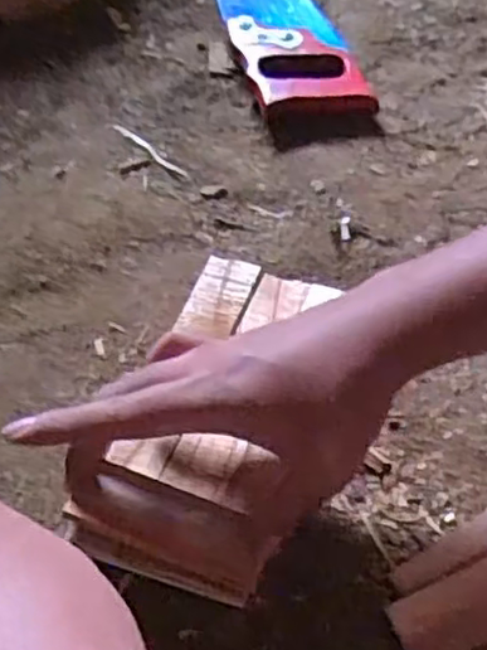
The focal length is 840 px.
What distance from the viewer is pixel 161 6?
0.765m

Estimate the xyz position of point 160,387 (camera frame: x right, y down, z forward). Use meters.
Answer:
(-0.039, 0.029, 0.397)

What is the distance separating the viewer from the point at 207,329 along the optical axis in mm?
531

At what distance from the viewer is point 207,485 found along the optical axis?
45.7 cm

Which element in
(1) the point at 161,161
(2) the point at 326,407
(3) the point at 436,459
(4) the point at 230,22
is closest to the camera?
(2) the point at 326,407

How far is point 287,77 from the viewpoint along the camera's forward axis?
0.650 metres

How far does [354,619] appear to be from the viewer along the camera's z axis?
42.4 centimetres

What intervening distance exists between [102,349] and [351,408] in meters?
0.201

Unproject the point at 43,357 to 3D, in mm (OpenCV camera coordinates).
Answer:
(-124, 20, 533)

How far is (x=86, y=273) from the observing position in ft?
1.877

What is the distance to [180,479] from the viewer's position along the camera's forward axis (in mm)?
463

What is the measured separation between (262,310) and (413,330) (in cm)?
16.5

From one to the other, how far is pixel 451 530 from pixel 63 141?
1.353ft

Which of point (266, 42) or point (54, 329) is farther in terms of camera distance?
point (266, 42)

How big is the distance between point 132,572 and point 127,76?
0.427 m

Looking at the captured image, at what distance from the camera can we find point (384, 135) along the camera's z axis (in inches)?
25.32

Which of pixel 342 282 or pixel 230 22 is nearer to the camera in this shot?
pixel 342 282

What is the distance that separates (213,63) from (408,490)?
1.340 feet

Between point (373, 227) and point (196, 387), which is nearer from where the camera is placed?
point (196, 387)

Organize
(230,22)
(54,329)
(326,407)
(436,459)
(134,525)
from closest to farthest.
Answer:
(326,407) < (134,525) < (436,459) < (54,329) < (230,22)

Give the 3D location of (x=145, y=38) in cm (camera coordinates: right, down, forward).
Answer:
(-8.4, -24.9, 73.6)

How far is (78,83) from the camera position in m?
0.697

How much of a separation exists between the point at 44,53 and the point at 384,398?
0.477 metres
